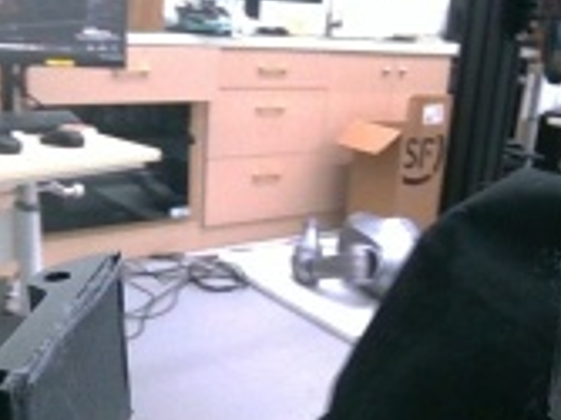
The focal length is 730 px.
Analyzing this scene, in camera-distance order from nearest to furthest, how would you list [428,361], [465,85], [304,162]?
[428,361] < [465,85] < [304,162]

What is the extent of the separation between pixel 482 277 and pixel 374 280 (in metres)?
2.246

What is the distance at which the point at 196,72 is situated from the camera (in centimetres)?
274.0

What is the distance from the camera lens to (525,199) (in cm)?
21.6

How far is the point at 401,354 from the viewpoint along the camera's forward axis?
22.1 centimetres

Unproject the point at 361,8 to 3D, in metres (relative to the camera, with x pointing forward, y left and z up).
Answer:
(3.688, -0.395, 0.983)

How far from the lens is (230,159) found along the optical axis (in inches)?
116.25

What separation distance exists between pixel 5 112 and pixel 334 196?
1.768 m

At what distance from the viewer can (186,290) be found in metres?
2.572

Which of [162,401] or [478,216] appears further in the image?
[162,401]

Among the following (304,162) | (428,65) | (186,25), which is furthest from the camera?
(428,65)

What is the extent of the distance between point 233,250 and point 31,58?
1.407 metres

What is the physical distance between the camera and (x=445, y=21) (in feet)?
13.119

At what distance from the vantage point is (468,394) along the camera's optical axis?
207 mm

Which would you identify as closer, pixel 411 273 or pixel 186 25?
pixel 411 273

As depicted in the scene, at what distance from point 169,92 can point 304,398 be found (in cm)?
129.6

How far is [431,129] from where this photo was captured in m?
3.081

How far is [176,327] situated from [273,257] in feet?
2.389

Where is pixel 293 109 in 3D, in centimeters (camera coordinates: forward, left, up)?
(309.1, -5.5, 41.3)

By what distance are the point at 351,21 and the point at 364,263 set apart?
5.429 ft

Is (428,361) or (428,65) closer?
(428,361)

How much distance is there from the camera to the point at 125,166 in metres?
1.557

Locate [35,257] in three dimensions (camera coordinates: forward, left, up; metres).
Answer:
(1.891, 0.640, -0.125)
